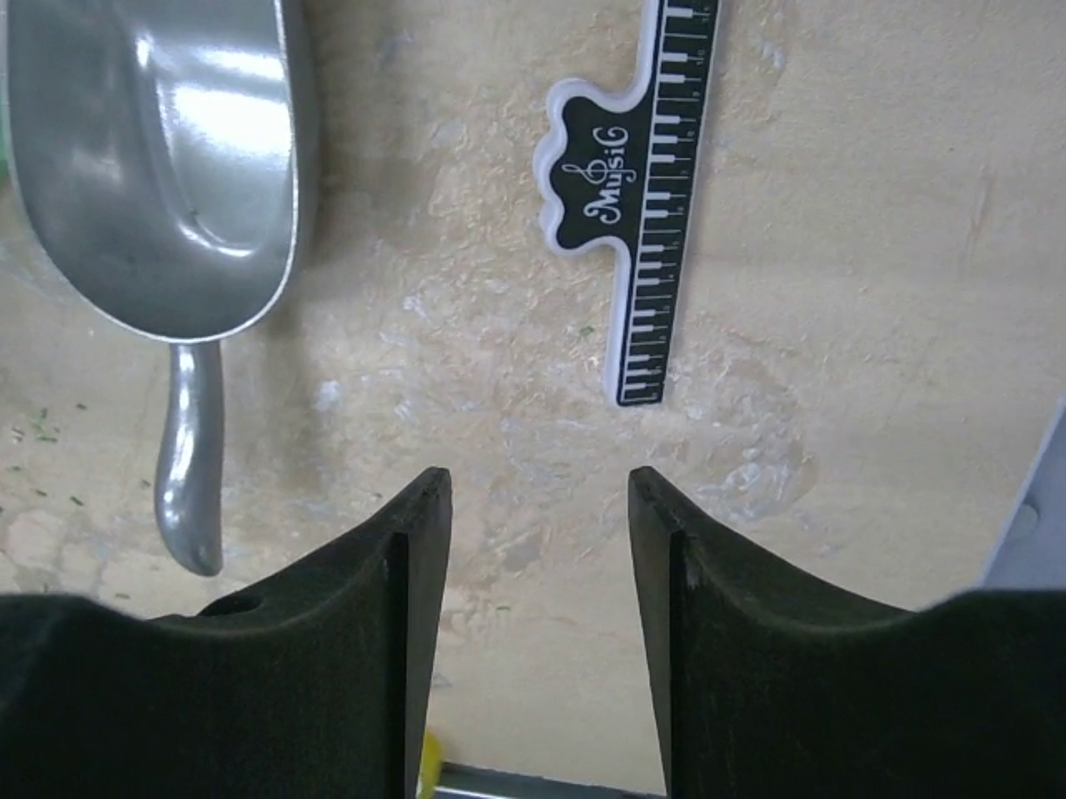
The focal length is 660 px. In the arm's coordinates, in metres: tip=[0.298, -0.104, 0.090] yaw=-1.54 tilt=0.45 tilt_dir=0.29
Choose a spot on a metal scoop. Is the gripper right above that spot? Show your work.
Metal scoop: pixel (164, 120)
Spot straight below the gripper: (570, 351)
Error right in the picture ≈ -0.127 m
Error up in the picture ≈ 0.072 m
Picture right, in the arm's axes = (cos(yaw), sin(yaw)) = (cos(-1.54), sin(-1.54)) = (0.031, -1.000)
Picture up, in the arm's axes = (-sin(yaw), cos(yaw)) = (1.000, 0.031)
Move = error right × picture right + error up × picture up = -0.127 × (0.031, -1.000) + 0.072 × (1.000, 0.031) = (0.068, 0.129) m
Goal = tip + move = (0.298, -0.104) + (0.068, 0.129) = (0.366, 0.025) m
Distance to move = √(0.068² + 0.129²) = 0.146 m
Lined up (within 0.02 m)? 0.146 ≥ 0.02, so no
